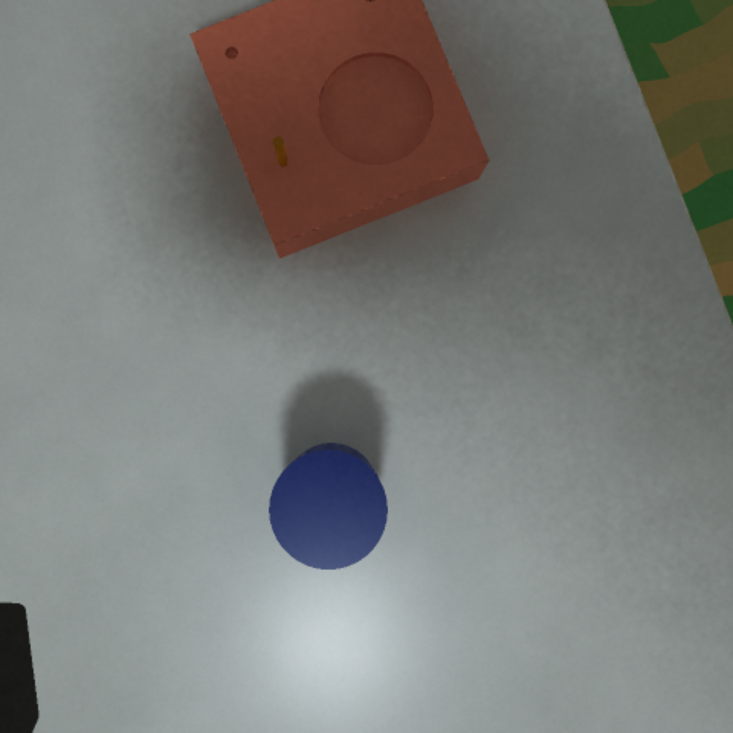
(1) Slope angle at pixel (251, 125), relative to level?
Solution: 0°
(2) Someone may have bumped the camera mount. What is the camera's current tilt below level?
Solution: 86°
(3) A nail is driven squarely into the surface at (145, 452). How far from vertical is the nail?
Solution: 0°
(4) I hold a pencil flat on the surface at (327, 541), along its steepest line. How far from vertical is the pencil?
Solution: 90°
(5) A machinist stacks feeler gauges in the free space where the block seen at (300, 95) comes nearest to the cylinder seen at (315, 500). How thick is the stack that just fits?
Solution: 0.081 metres
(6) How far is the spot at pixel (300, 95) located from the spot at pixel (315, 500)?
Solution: 0.162 metres
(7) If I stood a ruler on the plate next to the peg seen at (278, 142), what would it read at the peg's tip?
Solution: 0.024 metres
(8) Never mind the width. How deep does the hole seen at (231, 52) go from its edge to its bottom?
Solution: 0.004 metres
